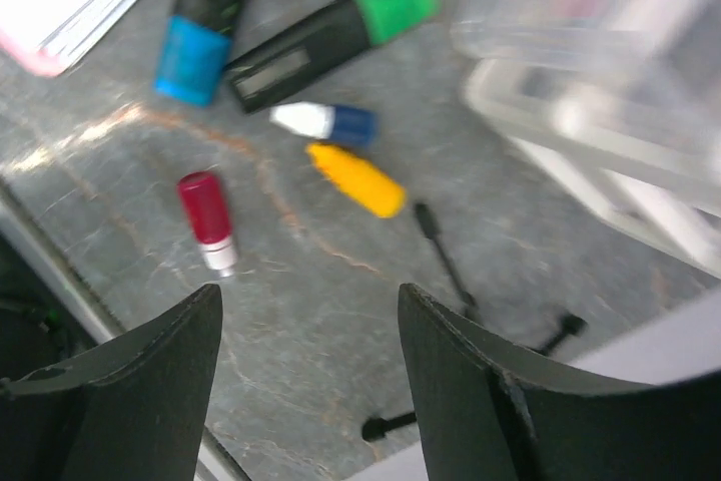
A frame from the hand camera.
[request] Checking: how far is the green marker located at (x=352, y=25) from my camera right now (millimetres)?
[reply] 200
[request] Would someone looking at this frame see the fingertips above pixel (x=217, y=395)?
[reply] yes
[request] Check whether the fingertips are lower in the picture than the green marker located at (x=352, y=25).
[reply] yes
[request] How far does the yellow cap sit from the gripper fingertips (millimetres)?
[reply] 100
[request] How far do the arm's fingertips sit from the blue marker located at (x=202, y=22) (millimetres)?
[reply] 124
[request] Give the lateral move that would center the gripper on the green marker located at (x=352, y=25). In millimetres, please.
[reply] 19 right
